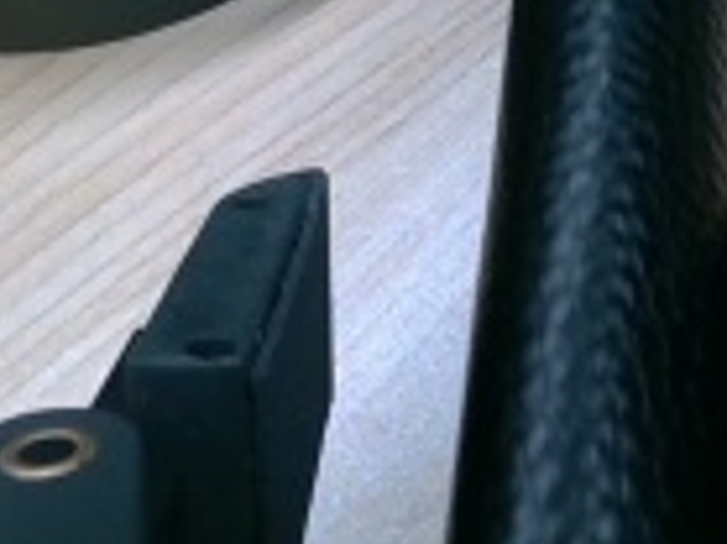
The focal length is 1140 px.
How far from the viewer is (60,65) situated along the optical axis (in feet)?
0.75

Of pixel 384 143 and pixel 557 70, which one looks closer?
pixel 557 70

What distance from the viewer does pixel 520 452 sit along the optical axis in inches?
3.22

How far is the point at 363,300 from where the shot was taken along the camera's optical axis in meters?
0.19

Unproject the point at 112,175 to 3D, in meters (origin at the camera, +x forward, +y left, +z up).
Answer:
(0.212, 0.046, 0.018)

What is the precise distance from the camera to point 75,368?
192 mm

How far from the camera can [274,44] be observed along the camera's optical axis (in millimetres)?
224

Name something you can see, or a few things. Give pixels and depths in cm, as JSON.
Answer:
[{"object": "black case", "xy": [609, 96], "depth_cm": 9.6}]

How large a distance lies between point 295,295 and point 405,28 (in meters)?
0.14

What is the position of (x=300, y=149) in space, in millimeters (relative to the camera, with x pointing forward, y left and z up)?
(209, 11, 23)

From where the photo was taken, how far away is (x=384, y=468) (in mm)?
175

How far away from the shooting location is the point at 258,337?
0.08m

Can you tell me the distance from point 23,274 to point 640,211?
139 millimetres

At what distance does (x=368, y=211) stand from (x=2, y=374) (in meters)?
0.07

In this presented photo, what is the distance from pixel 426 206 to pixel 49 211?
0.07 meters

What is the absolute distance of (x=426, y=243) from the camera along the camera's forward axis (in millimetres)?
195
